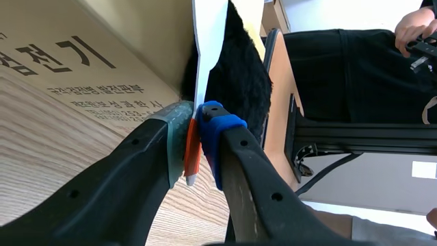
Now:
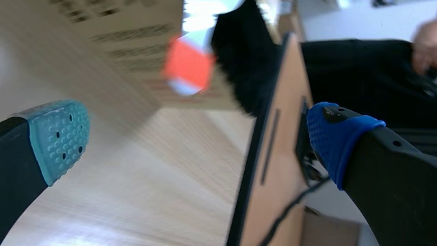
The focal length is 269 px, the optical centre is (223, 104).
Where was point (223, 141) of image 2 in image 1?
hidden
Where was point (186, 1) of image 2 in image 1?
moved
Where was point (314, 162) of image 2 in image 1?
[303, 159]
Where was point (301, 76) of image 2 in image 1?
[288, 73]
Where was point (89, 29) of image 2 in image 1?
[41, 78]
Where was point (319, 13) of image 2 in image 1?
[301, 0]
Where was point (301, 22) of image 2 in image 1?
[284, 11]
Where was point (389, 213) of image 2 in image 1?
on the gripper
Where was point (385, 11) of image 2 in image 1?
out of view
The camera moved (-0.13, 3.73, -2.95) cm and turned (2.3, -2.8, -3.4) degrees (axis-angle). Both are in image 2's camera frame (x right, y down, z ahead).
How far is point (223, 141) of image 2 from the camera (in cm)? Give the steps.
Match in image 1: hidden, so can't triangulate
Depth by eye ~ 40.1 cm
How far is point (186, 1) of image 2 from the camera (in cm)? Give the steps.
Match in image 1: it moved, so can't triangulate
Depth by eye ~ 13.6 cm
